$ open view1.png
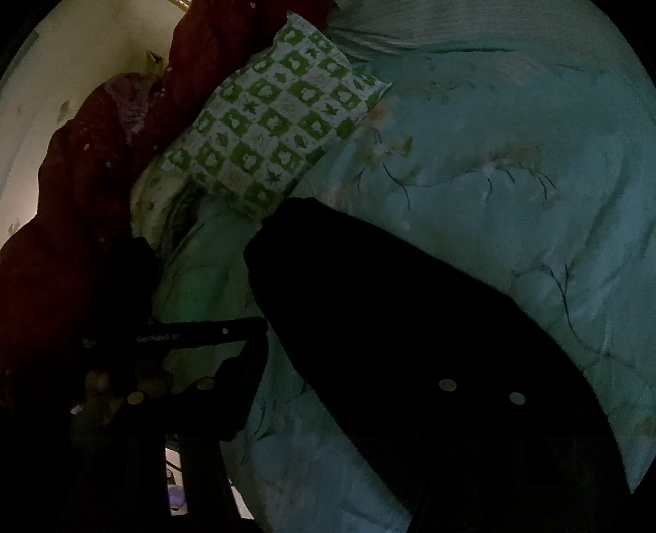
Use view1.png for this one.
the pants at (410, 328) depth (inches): 6.1
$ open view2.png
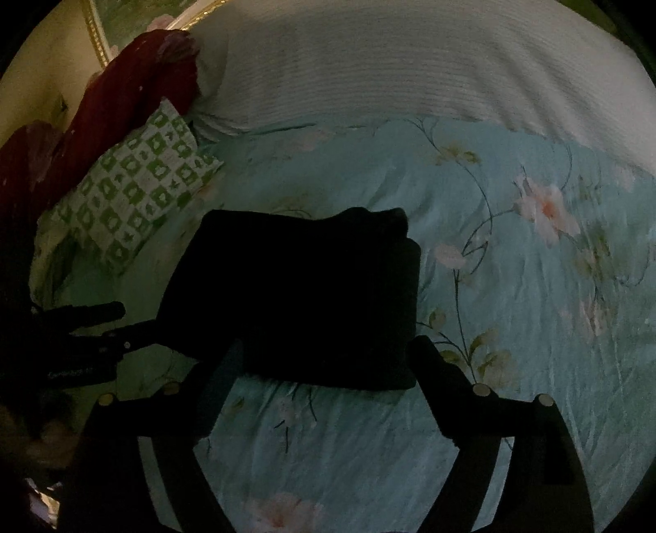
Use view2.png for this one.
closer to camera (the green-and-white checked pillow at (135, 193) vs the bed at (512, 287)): bed
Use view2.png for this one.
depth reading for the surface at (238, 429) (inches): 6.9
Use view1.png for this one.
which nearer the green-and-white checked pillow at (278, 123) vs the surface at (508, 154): surface at (508, 154)
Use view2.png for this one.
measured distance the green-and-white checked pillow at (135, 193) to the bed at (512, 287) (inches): 22.2
